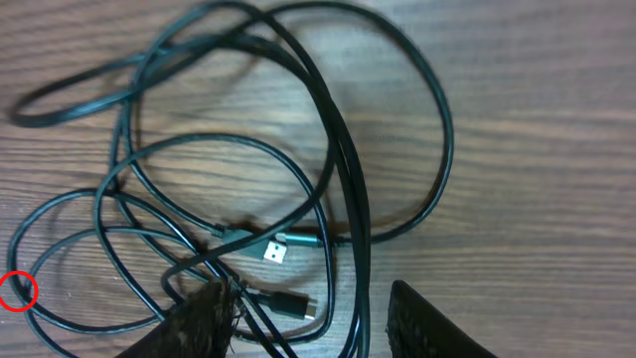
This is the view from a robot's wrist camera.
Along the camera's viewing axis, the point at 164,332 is 6 centimeters out.
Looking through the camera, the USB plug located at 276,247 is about 21 centimeters away.
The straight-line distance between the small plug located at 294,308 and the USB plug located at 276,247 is 4 centimeters.
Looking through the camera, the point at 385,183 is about 19 centimeters away.
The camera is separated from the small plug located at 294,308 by 21 centimeters.
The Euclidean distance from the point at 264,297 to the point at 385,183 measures 11 centimeters.
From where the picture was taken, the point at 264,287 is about 22 centimeters away.
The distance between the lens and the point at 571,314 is 20 centimeters.
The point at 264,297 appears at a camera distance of 22 centimeters.
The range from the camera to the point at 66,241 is 22 centimeters.
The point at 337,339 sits 22 centimeters from the camera.
